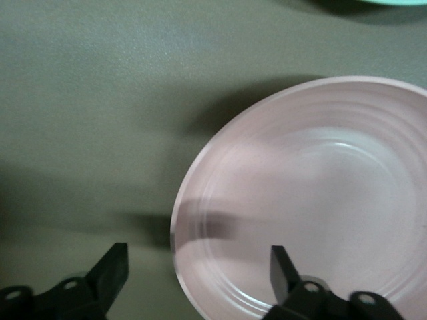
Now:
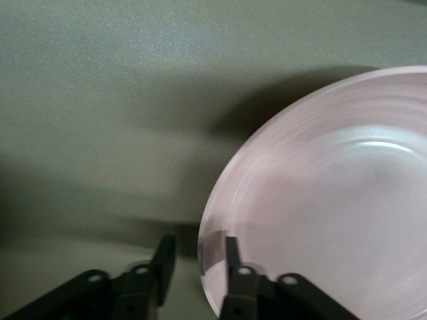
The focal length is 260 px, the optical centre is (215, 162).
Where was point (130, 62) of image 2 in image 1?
[108, 74]
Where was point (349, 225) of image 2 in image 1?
[311, 218]
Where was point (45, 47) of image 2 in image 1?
[32, 61]
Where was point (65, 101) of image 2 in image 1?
[51, 109]
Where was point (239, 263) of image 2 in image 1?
on the gripper
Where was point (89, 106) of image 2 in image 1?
[72, 113]
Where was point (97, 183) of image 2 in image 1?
[81, 182]
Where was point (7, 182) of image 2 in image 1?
out of view
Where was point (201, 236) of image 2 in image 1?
[173, 227]
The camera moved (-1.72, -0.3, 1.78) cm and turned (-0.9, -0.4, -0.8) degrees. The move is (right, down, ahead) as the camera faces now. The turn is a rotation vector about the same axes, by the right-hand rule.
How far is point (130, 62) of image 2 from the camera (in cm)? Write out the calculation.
Match in image 1: (108, 74)
Lens distortion: small
With the camera's turn undone = (108, 74) rotated by (0.9, 0.4, 0.8) degrees = (111, 68)
Shift in x = 111 - 130 = -19 px
Pixels from centre = 111 - 215 = -104 px
Depth = (focal length · move right - pixels from centre · move ahead) / shift = (260 · (-1.72) - (-104) · 1.78) / (-19) = (-447.2 - (-185.12)) / (-19) = -262.08 / (-19) = 13.8 cm
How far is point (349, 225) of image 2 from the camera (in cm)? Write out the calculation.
Match in image 1: (311, 218)
Lens distortion: small
With the camera's turn undone = (311, 218) rotated by (0.9, 0.4, 0.8) degrees = (312, 215)
Shift in x = 312 - 349 = -37 px
Pixels from centre = 312 - 215 = 97 px
Depth = (focal length · move right - pixels from centre · move ahead) / shift = (260 · (-1.72) - 97 · 1.78) / (-37) = (-447.2 - 172.66) / (-37) = -619.86 / (-37) = 16.8 cm
